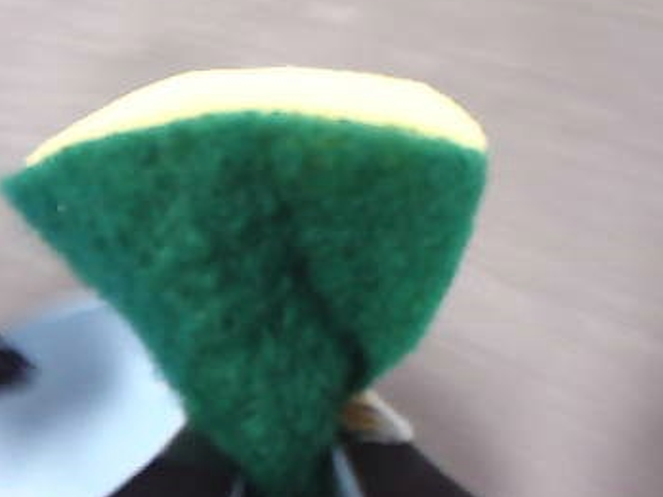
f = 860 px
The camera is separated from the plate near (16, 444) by 0.410 m.
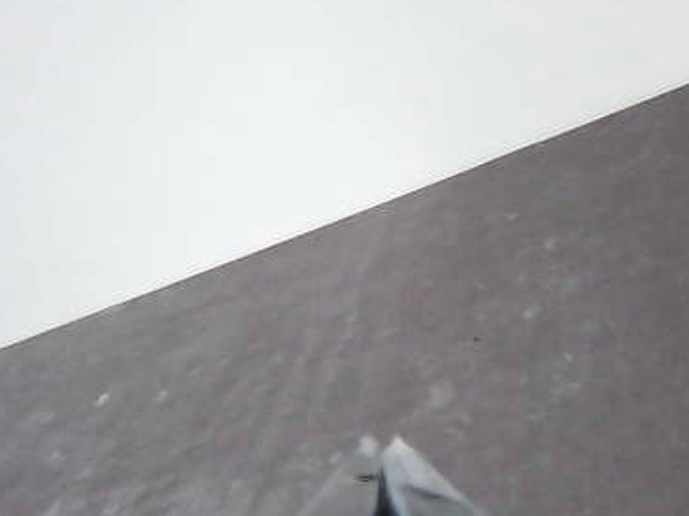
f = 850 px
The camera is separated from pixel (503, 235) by 0.672 m.
